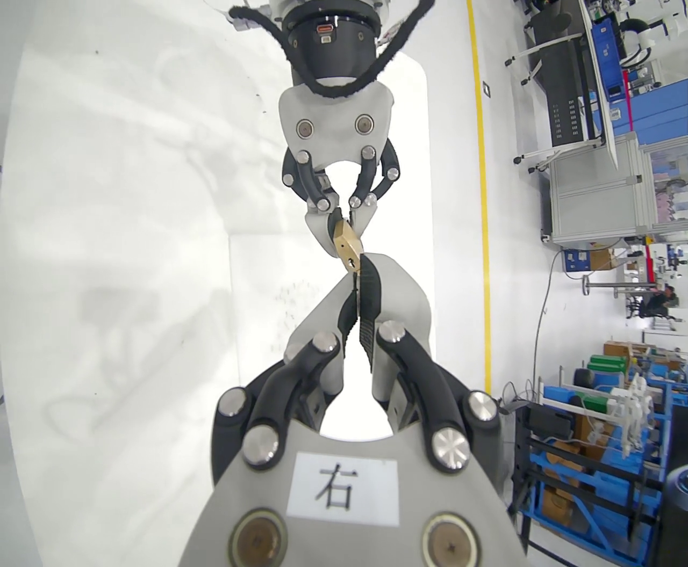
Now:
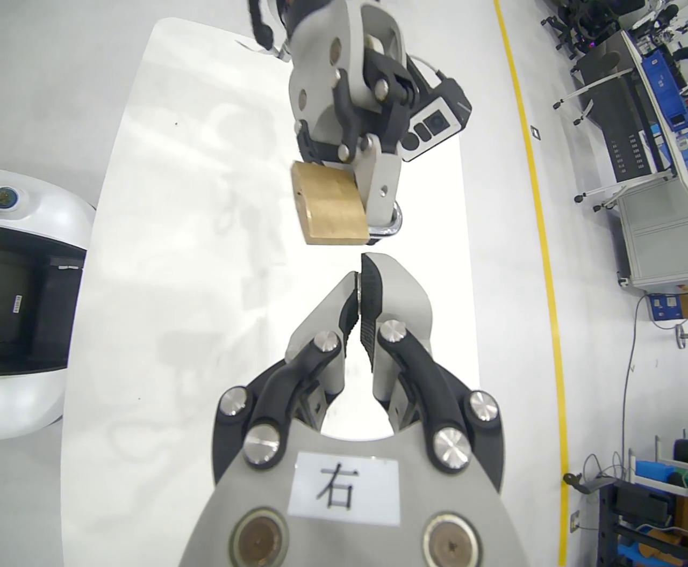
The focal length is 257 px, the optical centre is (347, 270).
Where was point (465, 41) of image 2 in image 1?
out of view
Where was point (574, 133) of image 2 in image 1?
[520, 93]
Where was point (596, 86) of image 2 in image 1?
[546, 47]
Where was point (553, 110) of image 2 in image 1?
[504, 67]
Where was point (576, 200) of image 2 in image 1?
[515, 161]
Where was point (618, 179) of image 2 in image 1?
[553, 144]
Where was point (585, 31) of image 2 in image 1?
out of view
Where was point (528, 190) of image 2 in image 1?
[474, 149]
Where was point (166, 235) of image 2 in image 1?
[100, 197]
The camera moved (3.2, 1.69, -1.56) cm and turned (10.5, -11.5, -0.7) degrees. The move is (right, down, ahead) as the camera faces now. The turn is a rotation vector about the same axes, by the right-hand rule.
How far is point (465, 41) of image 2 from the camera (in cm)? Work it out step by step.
Match in image 1: out of view, so can't triangulate
Estimated depth ≈ 203.7 cm
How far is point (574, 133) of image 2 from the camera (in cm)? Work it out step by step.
Match in image 1: (520, 93)
Lens distortion: too large to triangulate
Estimated depth ≈ 246.1 cm
